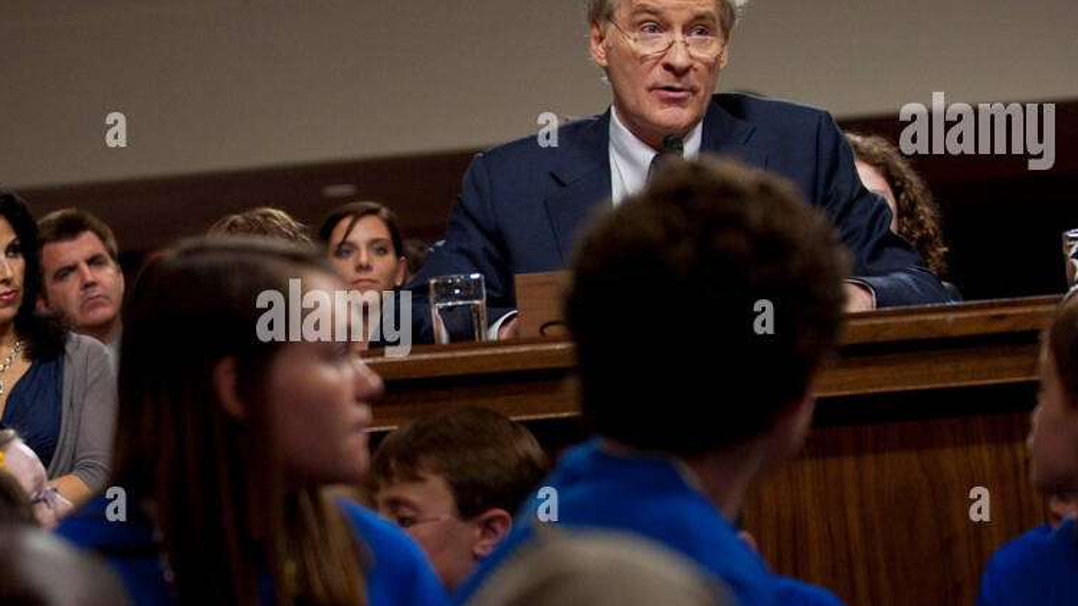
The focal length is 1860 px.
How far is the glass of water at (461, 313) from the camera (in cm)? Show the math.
Opposite edges: (457, 273), (457, 343)
True span ≈ 11.3 cm
Span in pixels = 343 - 273 = 70 px
Distance from the camera = focal length × true span / span in pixels = 1860 × 11.3 / 70 = 300.3 cm
